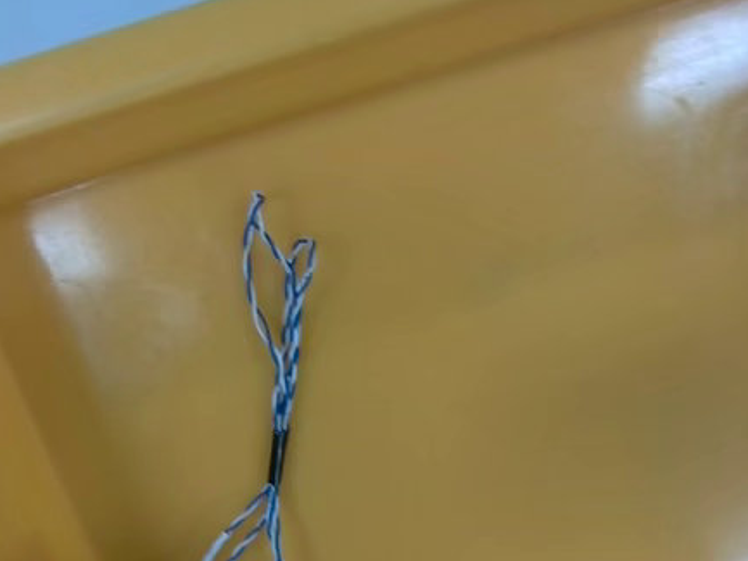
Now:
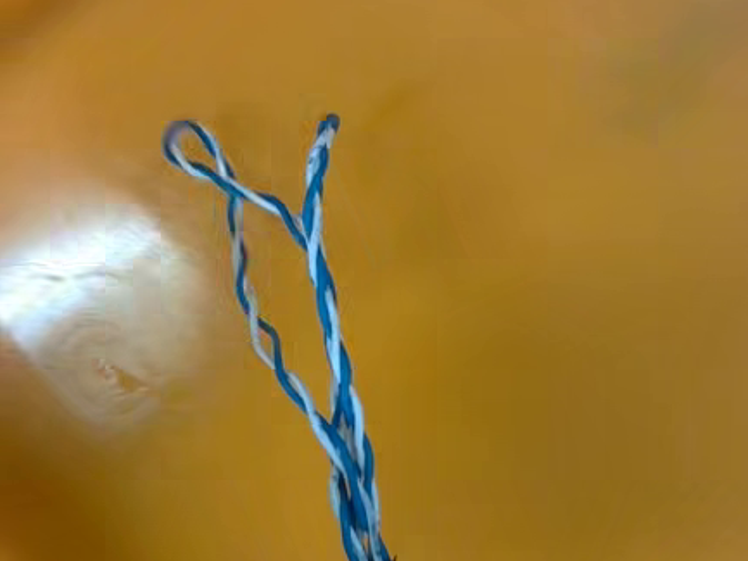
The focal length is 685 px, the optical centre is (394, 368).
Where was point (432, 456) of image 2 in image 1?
[324, 446]
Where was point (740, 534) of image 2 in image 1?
[491, 541]
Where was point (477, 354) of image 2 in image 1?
[365, 393]
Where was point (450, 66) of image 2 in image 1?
[389, 238]
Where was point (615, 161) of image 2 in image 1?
[463, 310]
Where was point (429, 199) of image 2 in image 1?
[360, 302]
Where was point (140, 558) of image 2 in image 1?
[127, 465]
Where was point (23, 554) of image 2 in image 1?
[53, 443]
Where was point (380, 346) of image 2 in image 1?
[312, 374]
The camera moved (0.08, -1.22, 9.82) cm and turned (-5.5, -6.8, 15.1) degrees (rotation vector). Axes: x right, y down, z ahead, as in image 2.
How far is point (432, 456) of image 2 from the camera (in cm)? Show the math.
In image 1: (324, 446)
Lens distortion: small
Without the rotation = (324, 446) rotated by (5.5, 6.8, -15.1) degrees = (419, 385)
Shift in y = 385 - 456 = -71 px
Pixels from centre = 385 - 368 = 17 px
Depth = (focal length * move down - pixels from centre * move ahead) / shift = (685 * (-1.22) - 17 * 9.82) / (-71) = (-835.7 - 166.94) / (-71) = -1002.64 / (-71) = 14.1 cm
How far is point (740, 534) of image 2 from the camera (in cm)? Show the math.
In image 1: (491, 541)
Lens distortion: small
Without the rotation = (491, 541) rotated by (5.5, 6.8, -15.1) degrees = (606, 435)
Shift in x = 606 - 740 = -134 px
Pixels from centre = 606 - 394 = 212 px
Depth = (focal length * move right - pixels from centre * move ahead) / shift = (685 * 0.08 - 212 * 9.82) / (-134) = (54.8 - 2081.84) / (-134) = -2027.04 / (-134) = 15.1 cm
